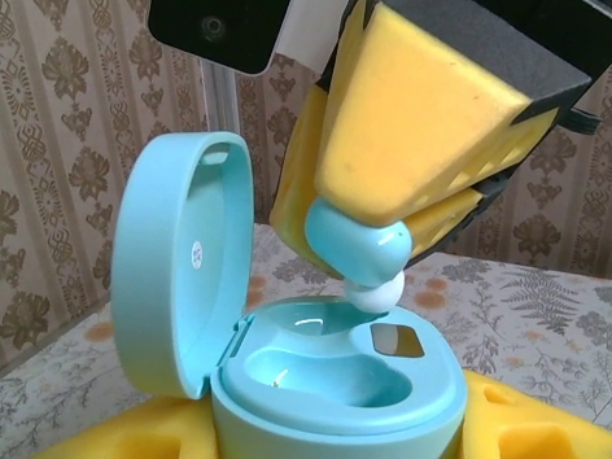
Question: So how far away from us is the point at (196, 47) in this picture? Measure in centimeters. Roughly is fine. Tell me briefly.
Answer: It's 17 cm away.

Question: Say the depth of the point at (184, 144). Measure in centimeters. Roughly is fine. Tell me briefly.
Answer: Its depth is about 7 cm.

Question: Between the point at (310, 337) and the point at (11, 108), which is at greater depth? Tell me briefly.
Answer: The point at (11, 108) is farther.

Question: Estimate depth: the point at (36, 79). Measure in centimeters. Roughly is fine. Tell me briefly.
Answer: It's 59 cm away.

Question: Tell me the distance between the camera and the point at (22, 64). Measure in centimeters. Roughly is fine. Tell me briefly.
Answer: The depth is 57 cm.

Question: For this image, determine the depth of the point at (231, 442). Measure in centimeters. Roughly is fine. Tell me briefly.
Answer: Roughly 7 cm from the viewpoint.

